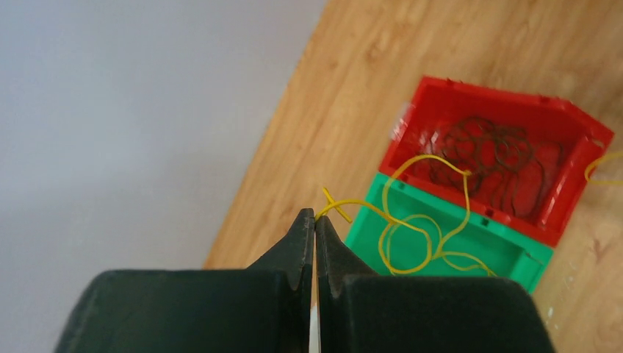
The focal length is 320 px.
What's the camera-distance offset of the spot at <258, 135> beyond the spot at <181, 153>? (in cm)
9.3 cm
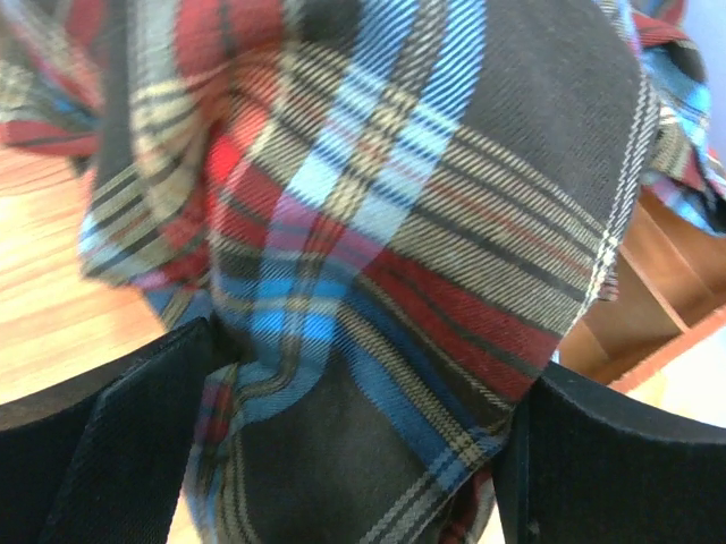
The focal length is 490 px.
What's the camera-distance offset of the spot at <101, 325> beyond the spot at <571, 50>? (in cm)
11.2 cm
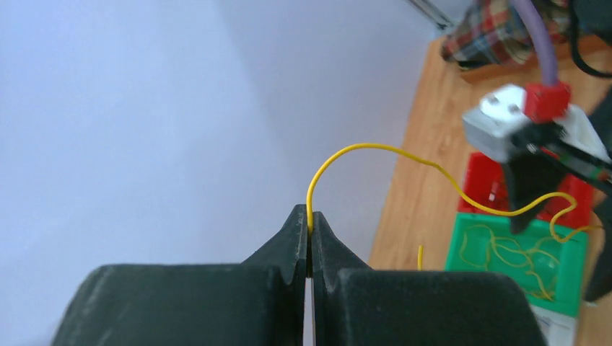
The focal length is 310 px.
What's the camera-distance offset of the spot at <353, 89> beyond the spot at <55, 117>? (in cm)
29.2 cm
